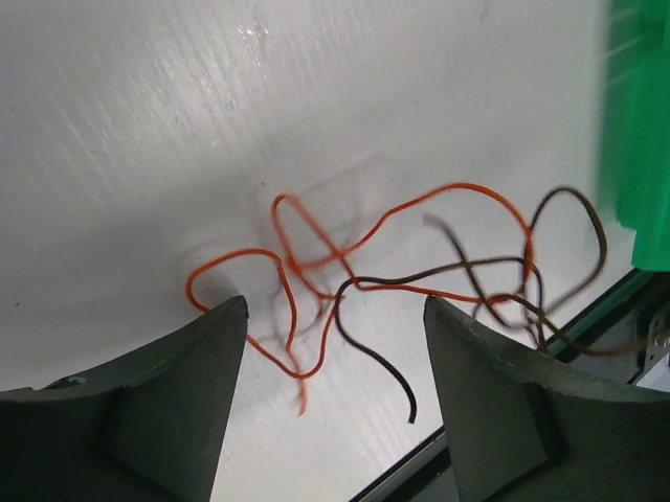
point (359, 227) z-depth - 16.3 cm
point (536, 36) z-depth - 17.4 cm
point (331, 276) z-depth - 16.4 cm
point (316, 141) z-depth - 14.2 cm
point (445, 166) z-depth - 17.4 cm
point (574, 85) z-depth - 19.6 cm
